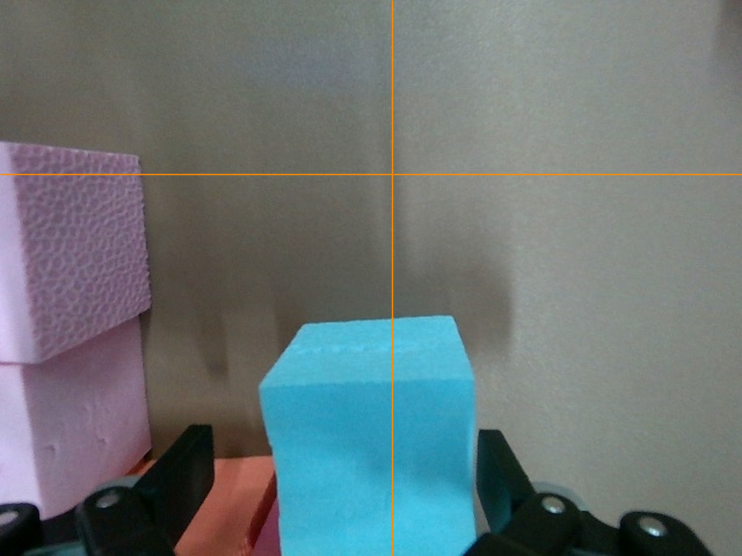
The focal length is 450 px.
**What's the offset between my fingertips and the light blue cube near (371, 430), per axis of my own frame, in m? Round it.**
right: 0.01; up: 0.03; back: 0.04

